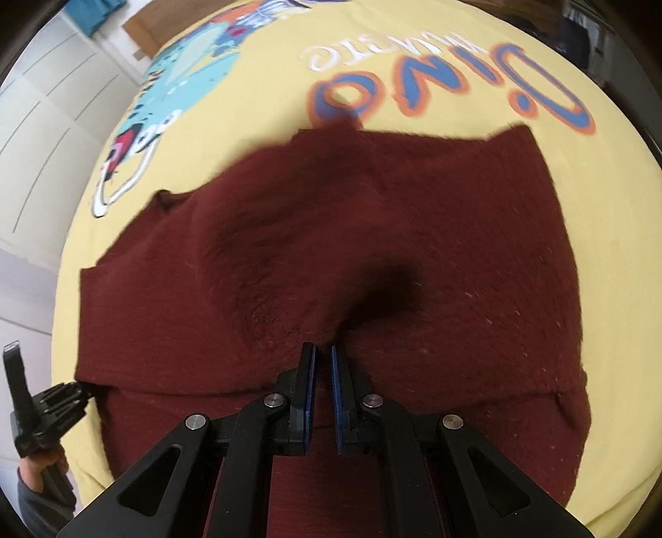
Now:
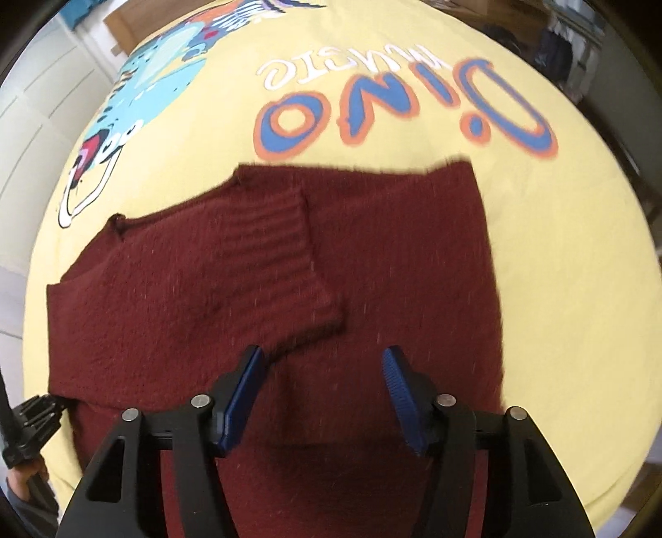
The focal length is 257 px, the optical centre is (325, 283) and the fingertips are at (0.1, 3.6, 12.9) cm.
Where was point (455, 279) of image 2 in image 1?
[535, 235]
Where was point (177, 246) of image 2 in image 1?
[235, 211]
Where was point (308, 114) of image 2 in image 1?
[362, 90]
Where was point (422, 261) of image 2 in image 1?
[502, 218]
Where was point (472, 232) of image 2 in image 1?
[543, 191]
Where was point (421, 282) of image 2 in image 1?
[504, 238]
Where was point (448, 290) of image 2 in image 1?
[530, 246]
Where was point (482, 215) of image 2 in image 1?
[549, 177]
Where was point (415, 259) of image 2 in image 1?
[496, 216]
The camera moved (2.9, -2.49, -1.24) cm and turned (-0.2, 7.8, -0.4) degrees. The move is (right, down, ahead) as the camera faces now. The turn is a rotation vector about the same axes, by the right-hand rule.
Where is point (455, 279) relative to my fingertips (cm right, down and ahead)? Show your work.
Match in image 1: (535, 235)
Lens distortion: too large to triangulate
Depth: about 13.7 cm
Right of the camera: about 7.6 cm
Down from the camera: about -0.2 cm
Offset = (right, down, depth) - fingertips = (7.6, -0.2, 13.7) - (0.1, 3.6, 12.9) = (7.5, -3.8, 0.8) cm
Would closing now pinch that exact spot? no
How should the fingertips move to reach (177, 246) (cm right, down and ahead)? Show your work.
Match in image 1: (235, 211)
Lens distortion: large, but it has little effect on this depth
With the camera's turn undone = (235, 211) rotated by (0.2, -7.8, 0.4) degrees = (194, 205)
Disparity in y = 205 - 246 = -41 px
Pixels from centre = 205 - 283 = -78 px
Depth = (focal length * move down - pixels from centre * move ahead) / disparity = (257 * (-2.49) - (-78) * (-1.24)) / (-41) = (-639.93 - 96.72) / (-41) = -736.65 / (-41) = 18.0 cm
Right of the camera: about -11.9 cm
Down from the camera: about -2.9 cm
Offset = (right, down, depth) - fingertips = (-11.9, -2.9, 18.0) - (0.1, 3.6, 12.9) = (-12.0, -6.5, 5.1) cm
Would closing now pinch that exact spot? no
